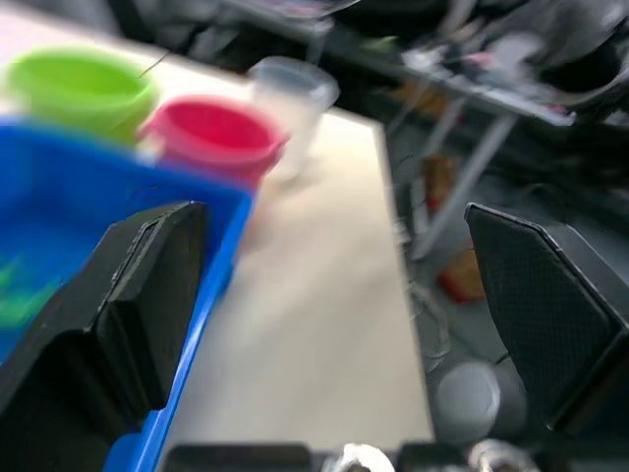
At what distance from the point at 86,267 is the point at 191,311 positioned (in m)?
0.026

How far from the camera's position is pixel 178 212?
0.078 meters

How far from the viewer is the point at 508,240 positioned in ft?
0.258

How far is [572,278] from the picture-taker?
0.062 meters

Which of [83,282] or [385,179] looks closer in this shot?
[83,282]

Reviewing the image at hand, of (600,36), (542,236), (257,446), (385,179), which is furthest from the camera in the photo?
(385,179)

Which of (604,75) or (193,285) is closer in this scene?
(193,285)

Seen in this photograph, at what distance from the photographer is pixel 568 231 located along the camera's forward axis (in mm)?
71

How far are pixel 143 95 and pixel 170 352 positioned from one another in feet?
0.998

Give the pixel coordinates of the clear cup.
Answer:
(292, 103)

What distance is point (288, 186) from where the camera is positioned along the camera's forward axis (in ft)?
1.462

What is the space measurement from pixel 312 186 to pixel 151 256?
1.323 feet

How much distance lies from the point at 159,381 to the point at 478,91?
120.8 centimetres

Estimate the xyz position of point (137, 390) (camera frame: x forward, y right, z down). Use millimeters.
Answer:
(63, -29, 25)

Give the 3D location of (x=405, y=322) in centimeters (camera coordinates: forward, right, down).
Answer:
(32.7, 7.8, 7.3)

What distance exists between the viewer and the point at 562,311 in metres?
0.063

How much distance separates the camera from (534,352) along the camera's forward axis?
0.231 feet

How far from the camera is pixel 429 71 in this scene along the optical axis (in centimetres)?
108.8
